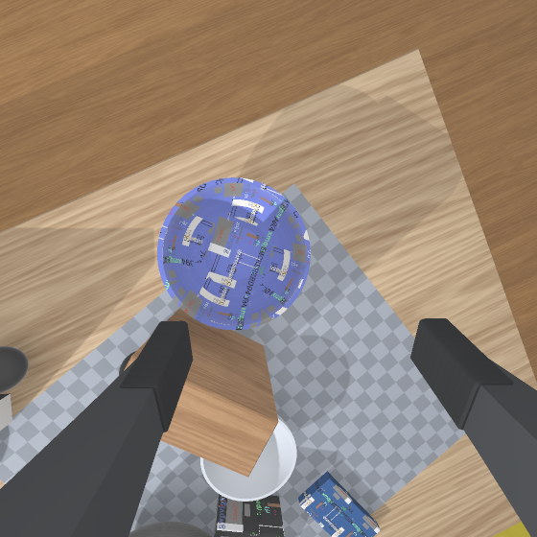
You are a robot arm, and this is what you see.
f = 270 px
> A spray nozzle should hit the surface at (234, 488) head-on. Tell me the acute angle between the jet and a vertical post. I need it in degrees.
76°.
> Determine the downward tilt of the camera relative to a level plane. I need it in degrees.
83°.
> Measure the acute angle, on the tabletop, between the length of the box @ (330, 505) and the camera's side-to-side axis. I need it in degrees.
48°.
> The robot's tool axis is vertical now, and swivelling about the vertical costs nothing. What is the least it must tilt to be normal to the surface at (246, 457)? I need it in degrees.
0°.
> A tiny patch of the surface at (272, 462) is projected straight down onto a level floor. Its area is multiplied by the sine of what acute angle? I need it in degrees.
34°.
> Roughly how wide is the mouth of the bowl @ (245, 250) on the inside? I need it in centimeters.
11.6 centimetres.
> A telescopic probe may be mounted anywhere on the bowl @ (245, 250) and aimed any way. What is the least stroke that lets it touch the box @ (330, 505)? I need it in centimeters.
21.6 centimetres.
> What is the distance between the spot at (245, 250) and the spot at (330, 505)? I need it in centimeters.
30.4 centimetres.
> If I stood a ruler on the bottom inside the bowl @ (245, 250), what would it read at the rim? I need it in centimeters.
5.9 centimetres.
